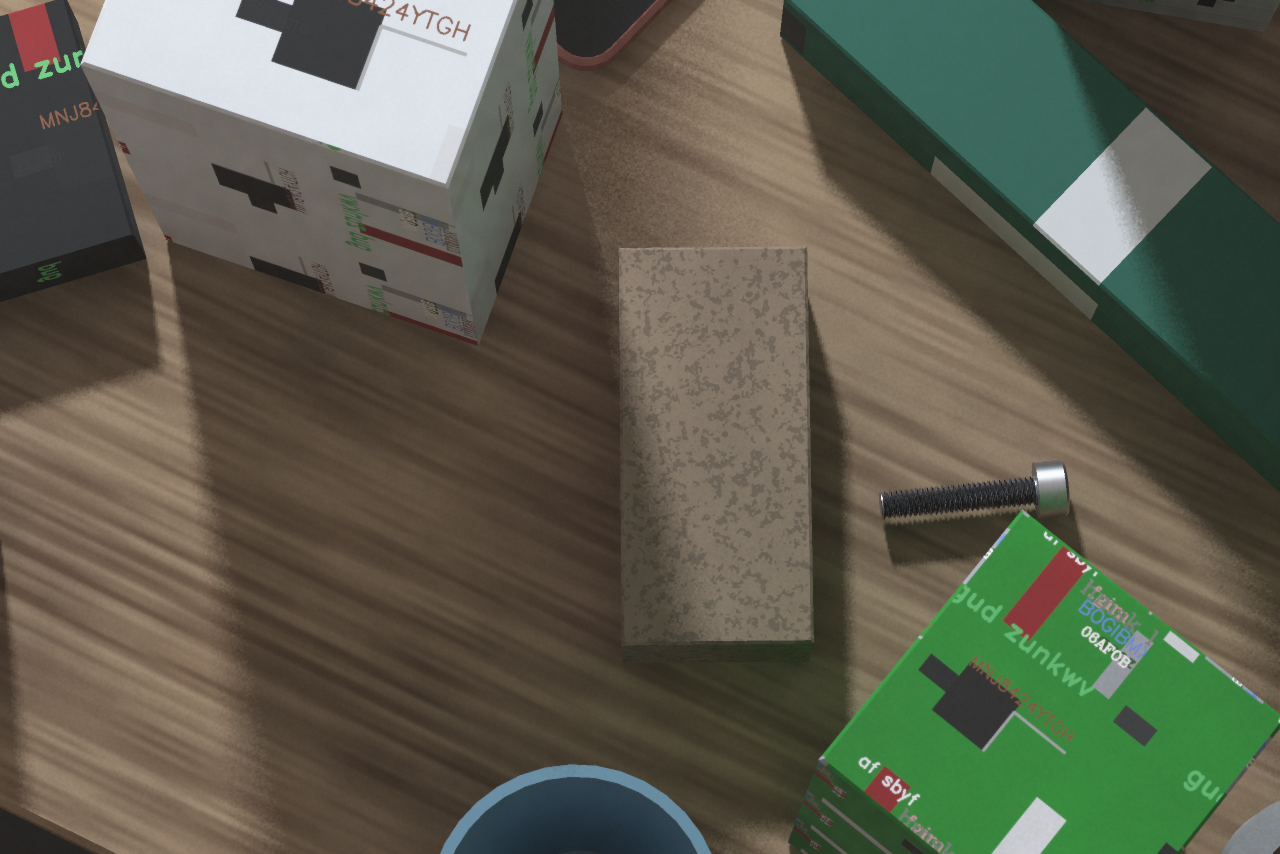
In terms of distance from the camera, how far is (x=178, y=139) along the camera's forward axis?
960 millimetres

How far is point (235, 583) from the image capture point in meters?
1.067

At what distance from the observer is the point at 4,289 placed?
107.1 centimetres

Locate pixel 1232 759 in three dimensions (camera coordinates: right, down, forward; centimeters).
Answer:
(12.7, 7.1, 86.3)

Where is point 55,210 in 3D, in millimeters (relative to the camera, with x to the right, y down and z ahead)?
(-154, -57, 1060)

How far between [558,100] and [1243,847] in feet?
0.871

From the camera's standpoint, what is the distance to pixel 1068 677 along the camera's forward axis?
0.866m

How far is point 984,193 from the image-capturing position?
106.1 centimetres

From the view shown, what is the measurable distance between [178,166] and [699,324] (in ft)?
0.476

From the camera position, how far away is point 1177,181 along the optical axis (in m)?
1.051

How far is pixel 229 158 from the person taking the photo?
96.1 centimetres

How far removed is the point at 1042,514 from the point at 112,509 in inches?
9.70

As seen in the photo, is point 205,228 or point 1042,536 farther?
point 205,228

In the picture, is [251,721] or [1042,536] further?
[251,721]

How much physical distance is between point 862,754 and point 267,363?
27.5 centimetres

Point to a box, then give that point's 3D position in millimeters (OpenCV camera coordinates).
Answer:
(715, 455), at (19, 7, 1038)

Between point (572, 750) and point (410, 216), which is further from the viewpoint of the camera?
point (572, 750)

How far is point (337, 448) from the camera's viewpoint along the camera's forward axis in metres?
1.074
